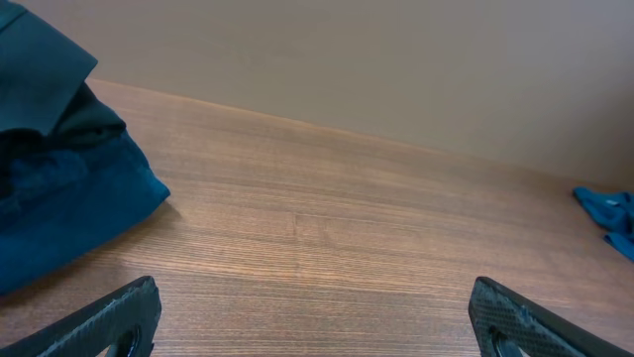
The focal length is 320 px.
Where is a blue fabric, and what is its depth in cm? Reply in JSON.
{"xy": [89, 191], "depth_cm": 25.6}
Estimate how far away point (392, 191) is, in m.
0.50
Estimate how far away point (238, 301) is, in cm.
27.3
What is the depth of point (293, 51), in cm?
54.6
